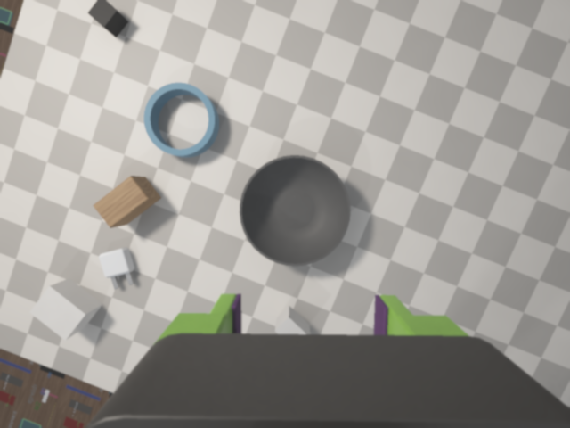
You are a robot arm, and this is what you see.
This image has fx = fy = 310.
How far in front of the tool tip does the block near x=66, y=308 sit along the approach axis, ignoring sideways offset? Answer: ~9.9 in
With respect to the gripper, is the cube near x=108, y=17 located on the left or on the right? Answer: Left
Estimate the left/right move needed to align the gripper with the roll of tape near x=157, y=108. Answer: Left 7.2 in
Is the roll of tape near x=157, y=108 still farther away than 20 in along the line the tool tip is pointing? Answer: No
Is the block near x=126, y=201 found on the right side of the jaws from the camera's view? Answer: No
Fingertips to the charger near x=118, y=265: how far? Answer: ~14.6 in
